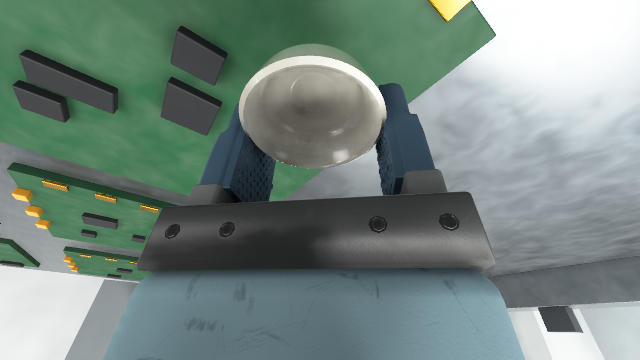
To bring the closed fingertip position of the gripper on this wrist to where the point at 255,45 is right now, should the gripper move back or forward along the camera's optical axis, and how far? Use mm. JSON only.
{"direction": "forward", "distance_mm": 95}

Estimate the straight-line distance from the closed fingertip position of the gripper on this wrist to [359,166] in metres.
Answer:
0.287

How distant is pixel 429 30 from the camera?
0.208 meters

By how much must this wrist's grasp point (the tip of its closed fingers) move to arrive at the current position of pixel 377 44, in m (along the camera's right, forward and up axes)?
(0.053, 0.092, 0.094)

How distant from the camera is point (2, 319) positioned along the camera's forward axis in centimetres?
178.9

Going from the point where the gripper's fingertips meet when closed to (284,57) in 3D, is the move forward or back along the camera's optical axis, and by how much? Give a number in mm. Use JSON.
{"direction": "back", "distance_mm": 51}

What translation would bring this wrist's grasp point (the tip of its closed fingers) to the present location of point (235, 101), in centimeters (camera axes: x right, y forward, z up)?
(-10.0, 15.0, 6.1)

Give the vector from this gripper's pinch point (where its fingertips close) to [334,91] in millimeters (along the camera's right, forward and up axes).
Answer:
(6, -19, 9)

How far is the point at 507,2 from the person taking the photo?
0.670 feet

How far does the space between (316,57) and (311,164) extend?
5.6cm

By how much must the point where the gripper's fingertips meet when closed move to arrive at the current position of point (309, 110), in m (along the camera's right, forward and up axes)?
(-0.006, -0.009, 0.003)

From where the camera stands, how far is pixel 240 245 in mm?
66

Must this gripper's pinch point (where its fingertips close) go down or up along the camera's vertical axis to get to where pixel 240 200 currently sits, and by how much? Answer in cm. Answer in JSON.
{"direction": "down", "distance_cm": 4.0}

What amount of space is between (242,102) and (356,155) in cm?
5.5

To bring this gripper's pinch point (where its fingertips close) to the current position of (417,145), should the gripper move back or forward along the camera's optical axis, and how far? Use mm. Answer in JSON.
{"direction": "back", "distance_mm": 44}

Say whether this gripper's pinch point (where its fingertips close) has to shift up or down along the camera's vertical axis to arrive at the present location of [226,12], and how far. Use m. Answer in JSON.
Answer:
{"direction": "up", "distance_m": 0.111}

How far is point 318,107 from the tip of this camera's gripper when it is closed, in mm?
12

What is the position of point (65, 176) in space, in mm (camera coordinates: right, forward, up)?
(-491, 456, 7)

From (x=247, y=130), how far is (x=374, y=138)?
0.179 ft

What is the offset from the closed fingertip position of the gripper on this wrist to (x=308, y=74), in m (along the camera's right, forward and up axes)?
(-0.005, -0.025, 0.014)
